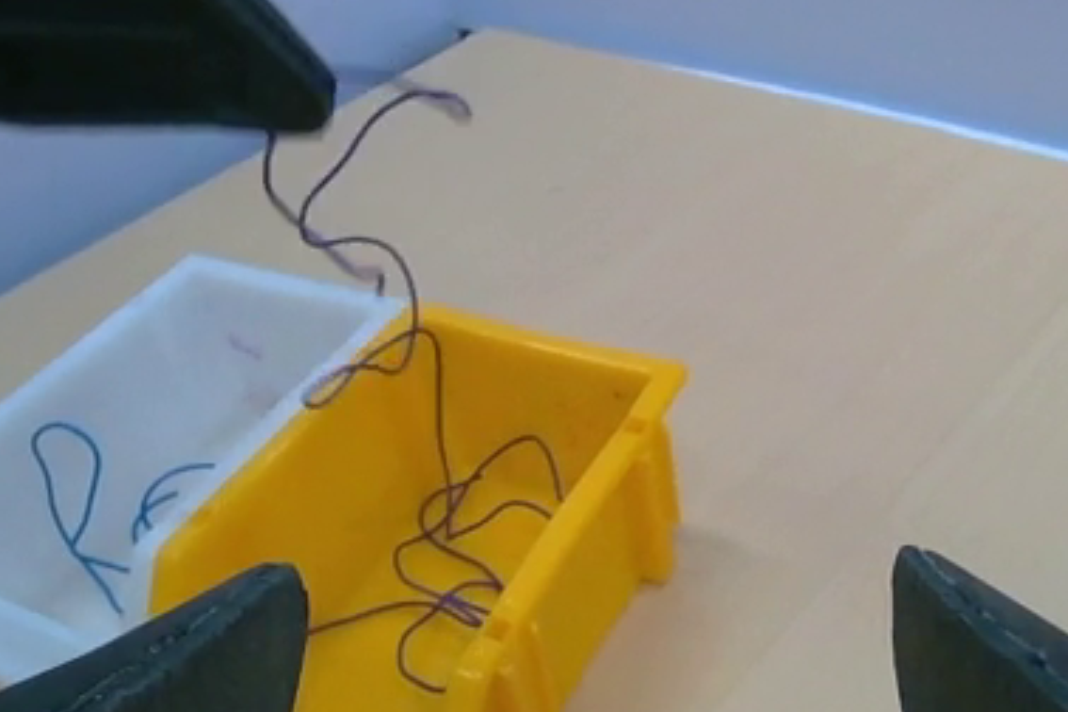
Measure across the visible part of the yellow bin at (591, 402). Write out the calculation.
Physical span ≈ 13.0 cm
Opposite edges: (299, 416), (580, 677)
Span in the image = √((580 - 299)² + (677 - 416)²) = 384 px
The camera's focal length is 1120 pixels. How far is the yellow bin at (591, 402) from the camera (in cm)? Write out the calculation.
Depth = focal length × physical span / span in the image = 1120 × 13.0 / 384 = 37.9 cm
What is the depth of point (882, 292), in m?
0.529
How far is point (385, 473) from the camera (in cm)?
42.2
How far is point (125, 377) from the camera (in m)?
0.462
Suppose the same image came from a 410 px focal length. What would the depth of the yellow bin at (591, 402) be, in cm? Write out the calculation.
Depth = focal length × physical span / span in the image = 410 × 13.0 / 384 = 13.9 cm
